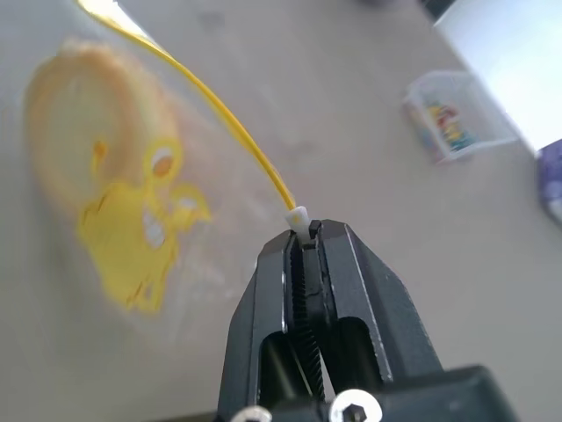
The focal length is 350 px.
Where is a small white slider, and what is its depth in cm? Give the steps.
Position in the image: (299, 216)
Edges: (293, 208), (309, 242)
Span in pixels = √((309 - 293)² + (242 - 208)²) = 38 px
Actual span ≈ 1.0 cm
Depth = focal length · actual span / span in pixels = 350 · 1.0 / 38 = 9.2 cm
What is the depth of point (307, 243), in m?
0.087
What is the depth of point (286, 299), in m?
0.070
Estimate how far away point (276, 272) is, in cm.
7.5
